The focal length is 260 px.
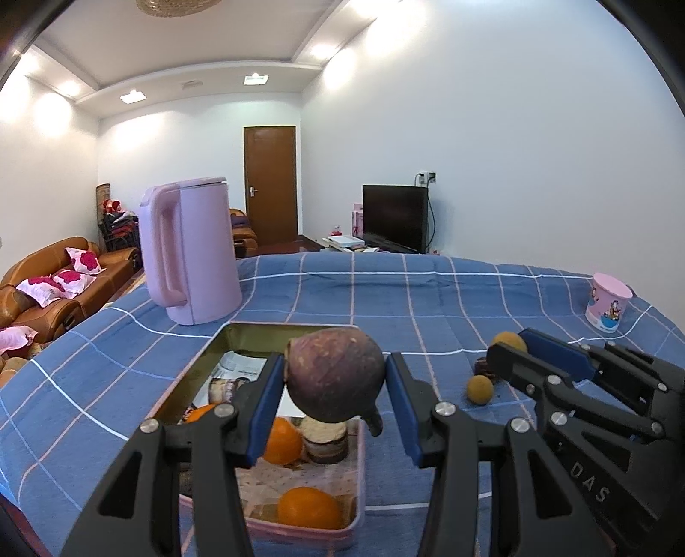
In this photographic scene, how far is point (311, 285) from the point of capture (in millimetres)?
436

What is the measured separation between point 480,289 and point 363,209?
189.3 centimetres

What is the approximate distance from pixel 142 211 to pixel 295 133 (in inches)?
174.14

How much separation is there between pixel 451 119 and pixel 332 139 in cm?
191.3

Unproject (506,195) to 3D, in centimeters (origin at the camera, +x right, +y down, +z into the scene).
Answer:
(89.4, -50.9, 108.2)

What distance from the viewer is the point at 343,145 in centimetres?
259.3

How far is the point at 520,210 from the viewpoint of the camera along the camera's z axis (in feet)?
3.37

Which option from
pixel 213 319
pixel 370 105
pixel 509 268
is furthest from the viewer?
pixel 370 105

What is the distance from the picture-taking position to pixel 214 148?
10.968 ft

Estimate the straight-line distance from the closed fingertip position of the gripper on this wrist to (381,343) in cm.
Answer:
19.1

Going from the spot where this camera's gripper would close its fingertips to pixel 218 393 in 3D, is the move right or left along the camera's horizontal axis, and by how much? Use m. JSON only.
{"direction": "left", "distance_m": 0.096}

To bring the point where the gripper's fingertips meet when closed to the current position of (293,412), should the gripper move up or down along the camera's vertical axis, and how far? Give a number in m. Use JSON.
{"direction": "down", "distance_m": 0.070}

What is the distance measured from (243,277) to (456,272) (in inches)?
15.09

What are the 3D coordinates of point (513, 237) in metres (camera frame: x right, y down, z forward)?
(0.922, -0.286, 1.105)

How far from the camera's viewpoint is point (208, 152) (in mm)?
3323

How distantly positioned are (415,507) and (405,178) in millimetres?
2038

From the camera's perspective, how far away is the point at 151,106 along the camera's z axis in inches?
101.44

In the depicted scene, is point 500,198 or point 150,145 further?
point 150,145

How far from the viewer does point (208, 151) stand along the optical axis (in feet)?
10.86

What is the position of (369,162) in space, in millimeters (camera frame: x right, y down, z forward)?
(319, -1218, 2223)

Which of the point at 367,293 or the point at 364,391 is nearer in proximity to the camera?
the point at 364,391

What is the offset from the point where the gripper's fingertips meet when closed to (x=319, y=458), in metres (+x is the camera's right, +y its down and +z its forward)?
(-0.011, 0.083, 0.029)

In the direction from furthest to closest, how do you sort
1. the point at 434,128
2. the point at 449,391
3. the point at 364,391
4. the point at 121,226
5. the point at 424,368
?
the point at 121,226
the point at 434,128
the point at 424,368
the point at 449,391
the point at 364,391

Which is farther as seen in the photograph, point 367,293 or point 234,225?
point 234,225

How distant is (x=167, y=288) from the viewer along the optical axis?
28.6 centimetres

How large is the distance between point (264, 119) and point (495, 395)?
181.20 inches

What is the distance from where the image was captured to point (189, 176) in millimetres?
3318
